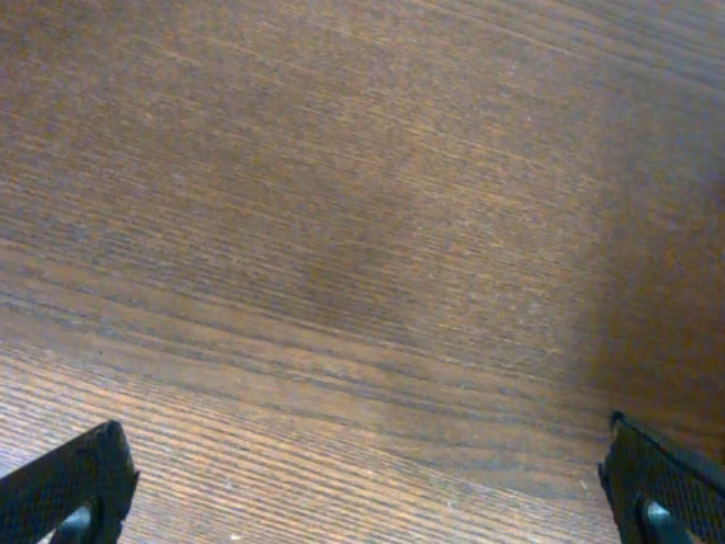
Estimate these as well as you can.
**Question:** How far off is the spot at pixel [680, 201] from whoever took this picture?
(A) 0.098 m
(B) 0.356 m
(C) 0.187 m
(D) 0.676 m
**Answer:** C

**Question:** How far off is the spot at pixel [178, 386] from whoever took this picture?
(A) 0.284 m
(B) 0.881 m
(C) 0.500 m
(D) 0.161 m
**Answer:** D

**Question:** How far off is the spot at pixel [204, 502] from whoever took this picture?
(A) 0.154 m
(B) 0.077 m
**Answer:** A

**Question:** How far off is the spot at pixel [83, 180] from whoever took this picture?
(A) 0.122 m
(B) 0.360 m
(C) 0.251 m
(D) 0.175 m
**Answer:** D

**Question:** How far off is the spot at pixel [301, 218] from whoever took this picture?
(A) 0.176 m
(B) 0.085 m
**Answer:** A

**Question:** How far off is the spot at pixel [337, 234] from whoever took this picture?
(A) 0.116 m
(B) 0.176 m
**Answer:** B

